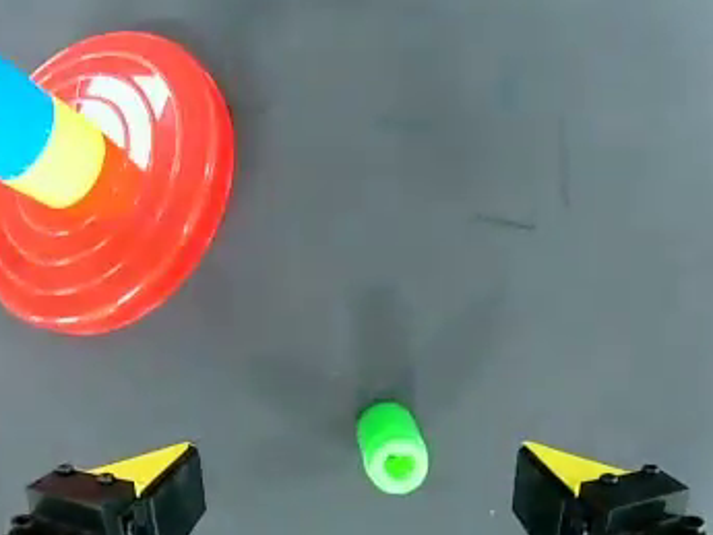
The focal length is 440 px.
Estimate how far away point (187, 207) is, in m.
0.187
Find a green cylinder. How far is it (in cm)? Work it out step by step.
Pixel: (391, 445)
Edges: (363, 455), (423, 440)
Span in pixels = √((423 - 363)² + (455 - 440)²) = 62 px
True span ≈ 2.4 cm
Depth = focal length × true span / span in pixels = 440 × 2.4 / 62 = 17.0 cm
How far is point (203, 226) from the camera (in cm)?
19.6
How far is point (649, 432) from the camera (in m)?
0.219
